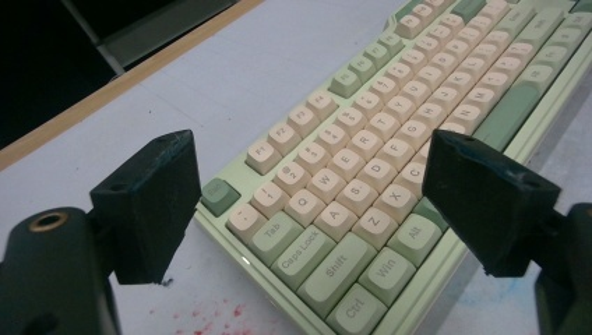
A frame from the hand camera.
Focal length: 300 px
Depth-wise, of the point at (468, 25) and the red stain located at (238, 310), the nearer is the red stain located at (238, 310).
From the viewpoint of this photo, the point at (221, 66) is 36 centimeters away.
Comparing how far the point at (250, 77) and the point at (324, 228) are from the camera, the farther is the point at (250, 77).
